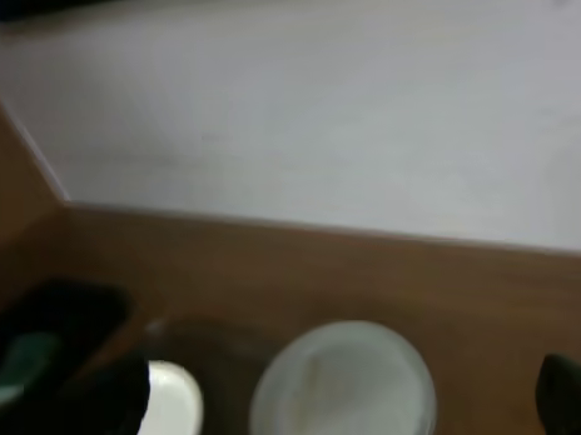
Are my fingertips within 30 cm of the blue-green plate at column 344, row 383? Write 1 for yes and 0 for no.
0
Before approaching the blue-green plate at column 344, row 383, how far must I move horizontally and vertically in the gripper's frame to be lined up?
0.3 cm right, then 27.4 cm down
